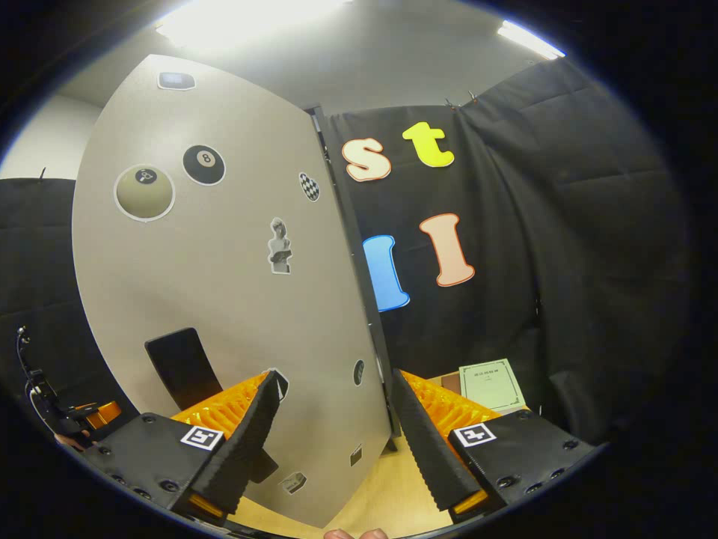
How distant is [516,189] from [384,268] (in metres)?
0.692

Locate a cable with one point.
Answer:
(34, 398)

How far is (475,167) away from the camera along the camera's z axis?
92.2 centimetres

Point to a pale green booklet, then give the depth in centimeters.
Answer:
(487,383), 55.5 centimeters

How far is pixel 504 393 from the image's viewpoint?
0.479m

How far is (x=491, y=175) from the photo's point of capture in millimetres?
884

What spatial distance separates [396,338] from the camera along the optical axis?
0.906 meters

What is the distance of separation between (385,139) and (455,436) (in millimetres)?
1134

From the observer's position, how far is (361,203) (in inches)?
35.19

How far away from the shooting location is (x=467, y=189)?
927 millimetres

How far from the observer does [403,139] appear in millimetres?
935

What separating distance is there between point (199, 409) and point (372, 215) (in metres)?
0.887

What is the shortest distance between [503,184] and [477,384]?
884 millimetres

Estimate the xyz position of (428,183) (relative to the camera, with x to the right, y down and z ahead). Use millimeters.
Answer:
(299, -408, 926)

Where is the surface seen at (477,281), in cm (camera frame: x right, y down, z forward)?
(49.8, 5.1, 91.5)

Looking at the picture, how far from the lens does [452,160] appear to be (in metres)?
0.935
